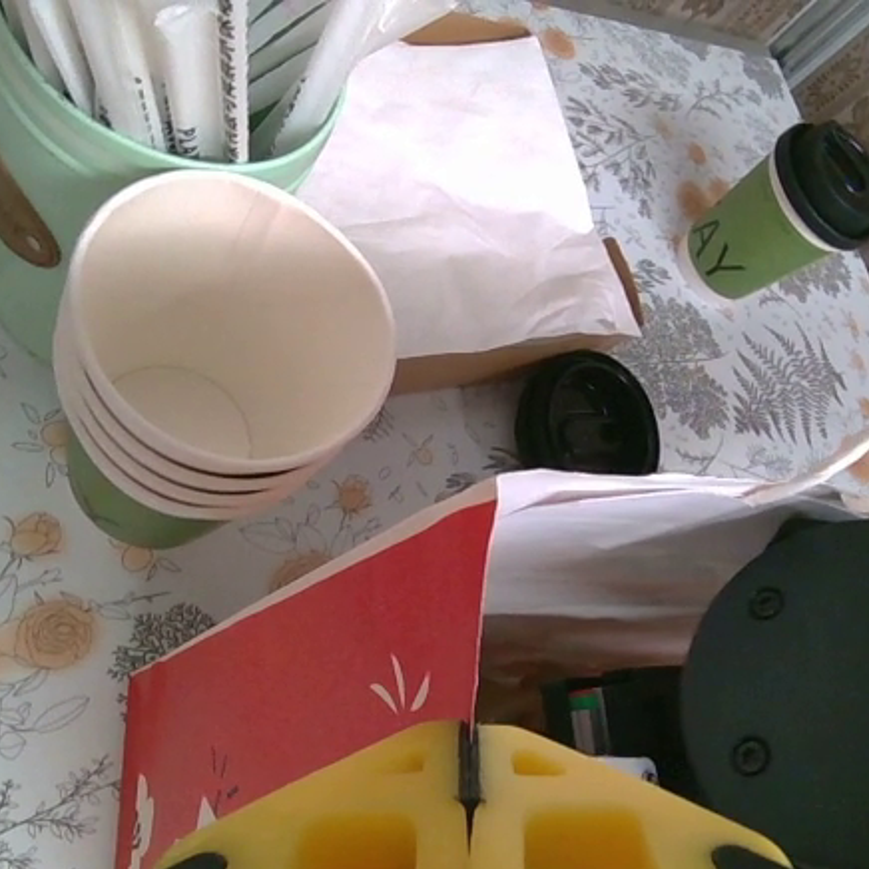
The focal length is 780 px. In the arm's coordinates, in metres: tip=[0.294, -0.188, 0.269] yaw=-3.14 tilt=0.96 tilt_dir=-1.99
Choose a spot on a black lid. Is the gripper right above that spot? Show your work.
Black lid: at (586, 417)
Spot straight below the gripper: (240, 782)
Offset right in the picture ≈ 0.213 m
Offset up in the picture ≈ 0.200 m
Picture right, in the arm's axes = (cos(yaw), sin(yaw)) = (cos(-3.14), sin(-3.14)) = (-1.000, -0.002)
Picture up, in the arm's axes = (-sin(yaw), cos(yaw)) = (0.002, -1.000)
Move = offset right * picture right + offset up * picture up = 0.213 * (-1.000, -0.002) + 0.200 * (0.002, -1.000) = (-0.213, -0.200) m
New position = tip + move = (0.294, -0.188) + (-0.213, -0.200) = (0.081, -0.388) m
Length of the move = sqrt((-0.213)^2 + (-0.200)^2) = 0.292 m
Lined up (within 0.02 m)? 0.292 >= 0.02, so no
